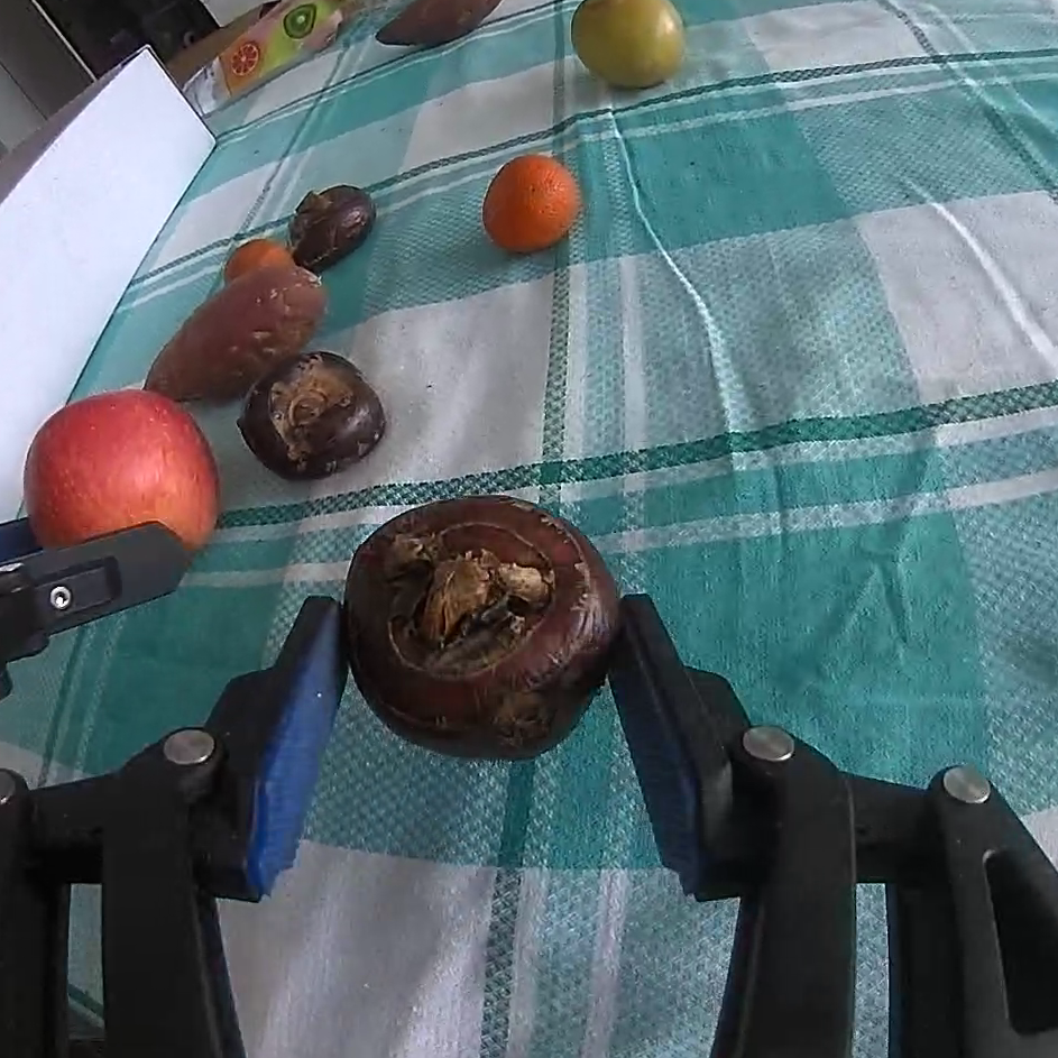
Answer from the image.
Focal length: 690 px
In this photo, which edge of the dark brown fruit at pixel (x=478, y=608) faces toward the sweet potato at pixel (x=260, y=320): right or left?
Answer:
left
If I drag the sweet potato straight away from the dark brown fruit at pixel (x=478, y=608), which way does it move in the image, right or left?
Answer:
left
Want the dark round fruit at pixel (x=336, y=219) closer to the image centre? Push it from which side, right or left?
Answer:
left
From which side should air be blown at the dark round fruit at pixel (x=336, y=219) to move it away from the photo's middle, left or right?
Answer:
right
